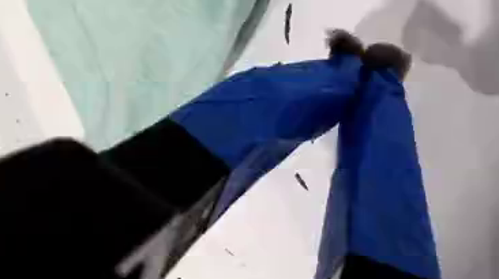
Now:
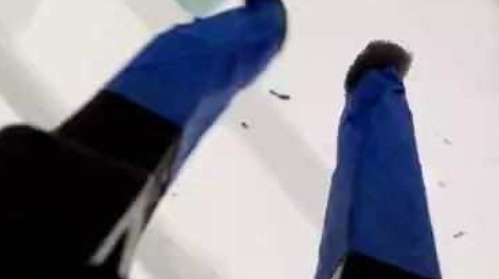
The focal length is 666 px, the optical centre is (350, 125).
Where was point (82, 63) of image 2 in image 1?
out of view
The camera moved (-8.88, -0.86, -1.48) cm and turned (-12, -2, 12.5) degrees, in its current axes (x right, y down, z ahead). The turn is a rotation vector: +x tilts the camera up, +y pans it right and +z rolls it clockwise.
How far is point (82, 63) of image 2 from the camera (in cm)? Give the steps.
In image 1: out of view, so can't triangulate
Depth ≈ 38.5 cm
